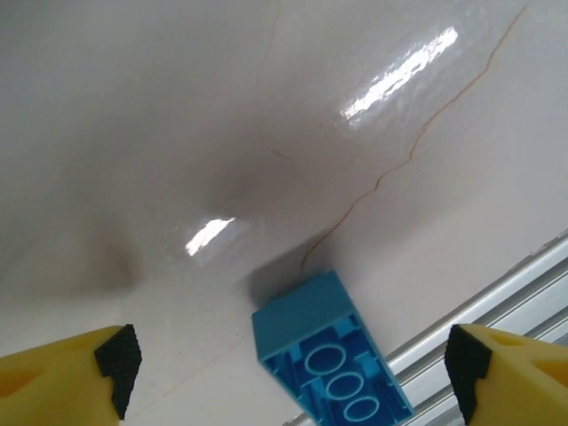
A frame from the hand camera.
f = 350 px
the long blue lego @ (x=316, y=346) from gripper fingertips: 1.2 centimeters
